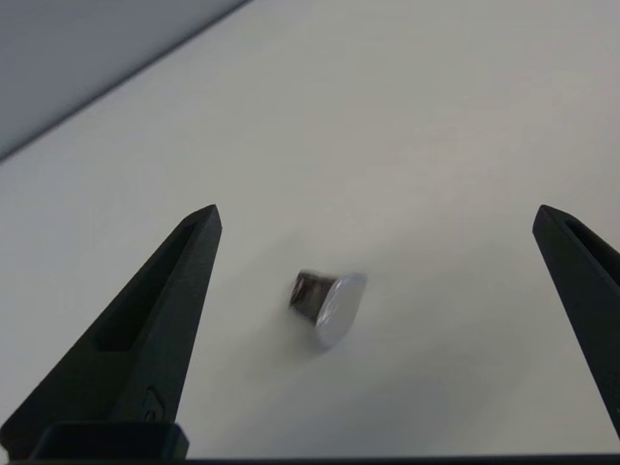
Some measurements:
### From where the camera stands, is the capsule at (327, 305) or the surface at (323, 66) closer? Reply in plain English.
Between the capsule at (327, 305) and the surface at (323, 66), the one more in the foreground is the capsule at (327, 305).

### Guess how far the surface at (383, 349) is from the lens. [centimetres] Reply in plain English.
The surface at (383, 349) sits 20.4 centimetres from the camera.

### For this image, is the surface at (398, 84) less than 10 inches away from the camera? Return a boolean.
True

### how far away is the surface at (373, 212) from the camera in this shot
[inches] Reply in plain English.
The camera is separated from the surface at (373, 212) by 8.4 inches.

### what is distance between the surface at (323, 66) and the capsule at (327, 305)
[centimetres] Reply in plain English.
A string stretched from the surface at (323, 66) to the capsule at (327, 305) would measure 13.1 centimetres.

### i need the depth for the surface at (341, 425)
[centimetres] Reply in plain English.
The distance from the camera to the surface at (341, 425) is 20.3 centimetres.

